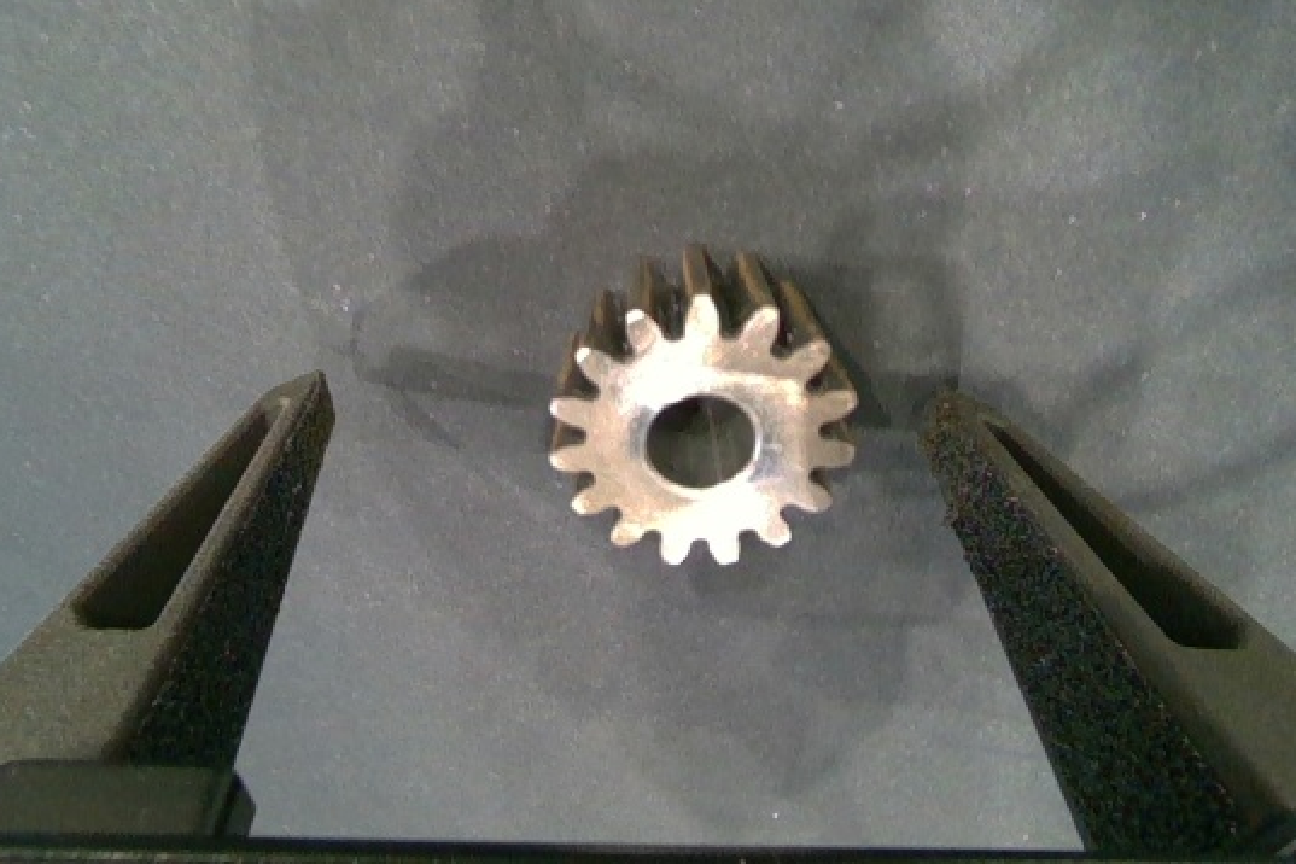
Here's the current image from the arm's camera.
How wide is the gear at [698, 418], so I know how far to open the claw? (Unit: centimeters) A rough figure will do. 4
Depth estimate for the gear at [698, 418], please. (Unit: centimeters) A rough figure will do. 12
